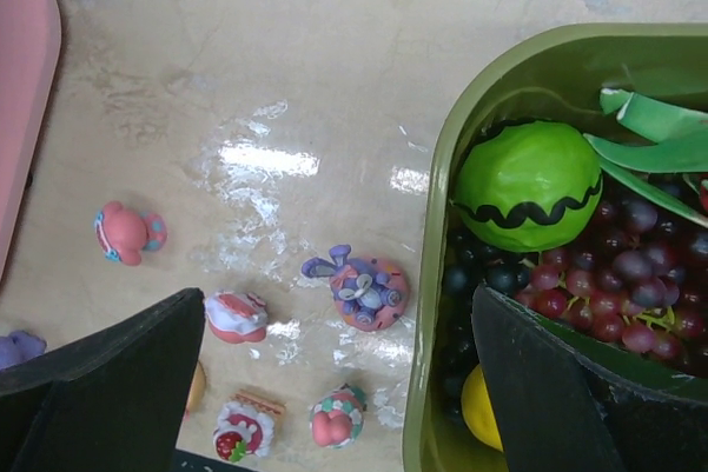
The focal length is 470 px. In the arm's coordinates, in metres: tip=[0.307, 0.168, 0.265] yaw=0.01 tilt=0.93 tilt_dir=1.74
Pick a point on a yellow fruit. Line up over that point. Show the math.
Yellow fruit: pixel (476, 403)
Spot straight below the gripper: (399, 273)
Gap right in the image ≈ 0.054 m
Gap up in the image ≈ -0.075 m
Image right, in the arm's axes = (cos(yaw), sin(yaw)) = (cos(0.01), sin(0.01)) = (1.000, 0.010)
Image up, in the arm's axes = (-sin(yaw), cos(yaw)) = (-0.010, 1.000)
Move = gap right × image right + gap up × image up = 0.054 × (1.000, 0.010) + (-0.075) × (-0.010, 1.000) = (0.055, -0.074) m
New position = tip + move = (0.307, 0.168) + (0.055, -0.074) = (0.362, 0.094) m
Length of the move = √(0.055² + (-0.074)²) = 0.092 m
Lined up to begin with (within 0.02 m)? 0.092 ≥ 0.02, so no
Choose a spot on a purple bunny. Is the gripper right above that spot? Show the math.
Purple bunny: pixel (358, 285)
Spot straight below the gripper: (399, 273)
Gap right in the image ≈ -0.028 m
Gap up in the image ≈ -0.008 m
Image right, in the arm's axes = (cos(yaw), sin(yaw)) = (cos(0.01), sin(0.01)) = (1.000, 0.010)
Image up, in the arm's axes = (-sin(yaw), cos(yaw)) = (-0.010, 1.000)
Move = gap right × image right + gap up × image up = -0.028 × (1.000, 0.010) + (-0.008) × (-0.010, 1.000) = (-0.028, -0.008) m
New position = tip + move = (0.307, 0.168) + (-0.028, -0.008) = (0.279, 0.160) m
Length of the move = √((-0.028)² + (-0.008)²) = 0.029 m
Lined up (within 0.02 m)? 0.029 ≥ 0.02, so no
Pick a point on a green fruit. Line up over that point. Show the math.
Green fruit: pixel (528, 188)
Spot straight below the gripper: (399, 273)
Gap right in the image ≈ 0.079 m
Gap up in the image ≈ 0.049 m
Image right, in the arm's axes = (cos(yaw), sin(yaw)) = (cos(0.01), sin(0.01)) = (1.000, 0.010)
Image up, in the arm's axes = (-sin(yaw), cos(yaw)) = (-0.010, 1.000)
Move = gap right × image right + gap up × image up = 0.079 × (1.000, 0.010) + 0.049 × (-0.010, 1.000) = (0.079, 0.050) m
New position = tip + move = (0.307, 0.168) + (0.079, 0.050) = (0.386, 0.218) m
Length of the move = √(0.079² + 0.050²) = 0.093 m
Lined up to begin with (within 0.02 m)? 0.093 ≥ 0.02, so no
